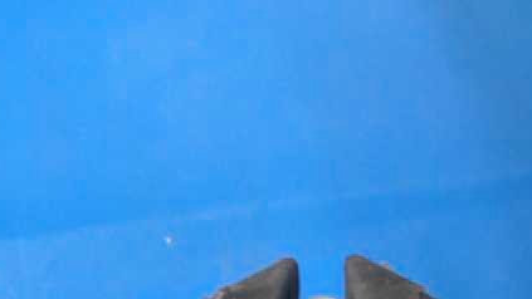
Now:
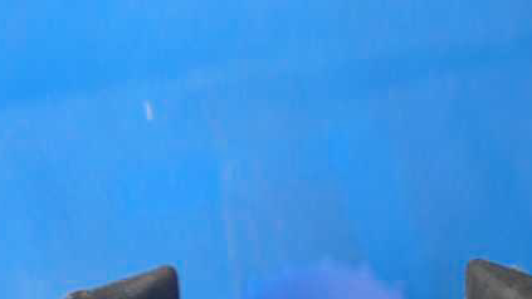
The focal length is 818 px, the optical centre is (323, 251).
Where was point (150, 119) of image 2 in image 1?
[169, 243]
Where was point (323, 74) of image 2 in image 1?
[315, 209]
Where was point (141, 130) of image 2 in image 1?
[161, 251]
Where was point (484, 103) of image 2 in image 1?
[448, 238]
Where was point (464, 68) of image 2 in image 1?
[432, 207]
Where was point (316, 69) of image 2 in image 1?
[309, 204]
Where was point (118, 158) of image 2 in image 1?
[141, 276]
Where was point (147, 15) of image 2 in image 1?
[169, 152]
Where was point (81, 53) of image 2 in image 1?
[112, 183]
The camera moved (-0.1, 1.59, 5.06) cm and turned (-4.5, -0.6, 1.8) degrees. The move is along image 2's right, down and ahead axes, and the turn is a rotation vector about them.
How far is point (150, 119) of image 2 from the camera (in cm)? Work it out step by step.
Match in image 1: (169, 243)
Lens distortion: small
With the camera's turn undone = (169, 243) rotated by (4.5, 0.6, -1.8) degrees = (176, 183)
Disparity in y = 183 - 119 = 64 px
Pixels from centre = 183 - 251 = -68 px
Depth = (focal length * move down - pixels from centre * move ahead) / disparity = (818 * 1.59 - (-68) * 5.06) / 64 = (1300.62 - (-344.08)) / 64 = 1644.7 / 64 = 25.7 cm
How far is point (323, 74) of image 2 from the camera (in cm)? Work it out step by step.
Match in image 1: (315, 209)
Lens distortion: small
With the camera's turn undone = (315, 209) rotated by (4.5, 0.6, -1.8) degrees = (321, 144)
Disparity in y = 144 - 74 = 70 px
Pixels from centre = 144 - 251 = -107 px
Depth = (focal length * move down - pixels from centre * move ahead) / disparity = (818 * 1.59 - (-107) * 5.06) / 70 = (1300.62 - (-541.42)) / 70 = 1842.04 / 70 = 26.3 cm
